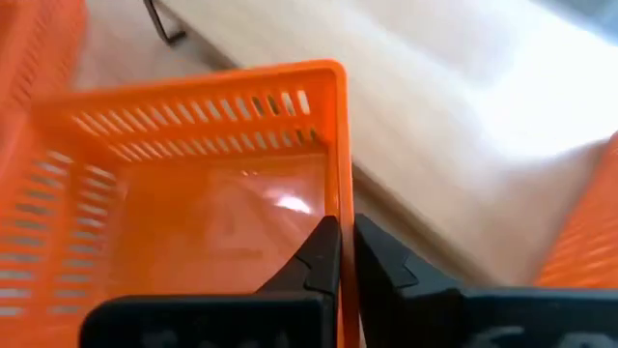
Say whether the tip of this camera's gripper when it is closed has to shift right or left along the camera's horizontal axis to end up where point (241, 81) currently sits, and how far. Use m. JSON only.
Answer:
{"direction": "left", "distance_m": 0.041}

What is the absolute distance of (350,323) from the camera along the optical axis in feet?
0.282

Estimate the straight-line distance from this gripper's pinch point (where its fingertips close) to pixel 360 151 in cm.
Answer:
6.2

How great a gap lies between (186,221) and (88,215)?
53 millimetres

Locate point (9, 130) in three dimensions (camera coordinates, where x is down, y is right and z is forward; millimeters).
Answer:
(-20, -136, 138)

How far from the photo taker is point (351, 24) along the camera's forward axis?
192 millimetres

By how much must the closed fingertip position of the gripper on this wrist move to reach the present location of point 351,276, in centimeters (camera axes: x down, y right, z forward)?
(1.1, 0.0, -2.0)

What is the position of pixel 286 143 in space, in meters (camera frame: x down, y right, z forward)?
(-0.017, -0.015, 0.167)

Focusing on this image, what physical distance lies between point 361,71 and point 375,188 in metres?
0.068

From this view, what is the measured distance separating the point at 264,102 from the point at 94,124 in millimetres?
89

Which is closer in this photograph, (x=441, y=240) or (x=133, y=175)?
(x=441, y=240)

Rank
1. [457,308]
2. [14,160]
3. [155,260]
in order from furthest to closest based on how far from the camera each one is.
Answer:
[155,260]
[14,160]
[457,308]

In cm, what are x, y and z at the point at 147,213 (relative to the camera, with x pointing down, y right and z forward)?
(2.1, -9.5, 17.7)

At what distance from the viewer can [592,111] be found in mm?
189

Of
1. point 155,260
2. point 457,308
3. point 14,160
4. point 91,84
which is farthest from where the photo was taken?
point 91,84

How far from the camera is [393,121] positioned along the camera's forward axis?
0.168 metres

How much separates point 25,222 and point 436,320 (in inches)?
6.96

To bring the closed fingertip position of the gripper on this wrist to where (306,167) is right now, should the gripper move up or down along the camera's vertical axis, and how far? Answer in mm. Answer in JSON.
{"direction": "up", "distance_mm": 23}

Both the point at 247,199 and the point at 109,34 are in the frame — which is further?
the point at 109,34

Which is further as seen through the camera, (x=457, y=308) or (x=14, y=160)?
(x=14, y=160)

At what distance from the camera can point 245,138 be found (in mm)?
165

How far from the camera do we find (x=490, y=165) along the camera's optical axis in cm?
16.4

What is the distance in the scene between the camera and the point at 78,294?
0.520 feet

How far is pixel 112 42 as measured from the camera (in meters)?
0.222

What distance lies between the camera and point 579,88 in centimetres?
19.6

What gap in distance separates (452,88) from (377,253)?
0.145m

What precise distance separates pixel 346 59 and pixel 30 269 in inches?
7.38
